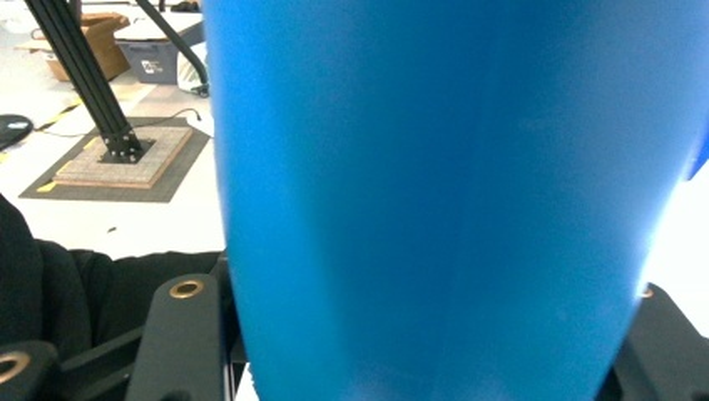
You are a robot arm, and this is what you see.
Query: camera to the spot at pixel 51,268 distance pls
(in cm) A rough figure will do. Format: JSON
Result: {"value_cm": 33}
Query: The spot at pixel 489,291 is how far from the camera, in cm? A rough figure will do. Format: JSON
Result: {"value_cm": 5}
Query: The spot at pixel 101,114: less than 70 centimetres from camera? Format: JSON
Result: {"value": false}
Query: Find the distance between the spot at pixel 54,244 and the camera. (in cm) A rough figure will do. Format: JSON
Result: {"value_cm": 37}
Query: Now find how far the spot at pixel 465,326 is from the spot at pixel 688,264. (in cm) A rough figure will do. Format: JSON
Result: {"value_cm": 34}
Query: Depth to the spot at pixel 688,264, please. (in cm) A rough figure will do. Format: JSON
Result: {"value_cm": 29}
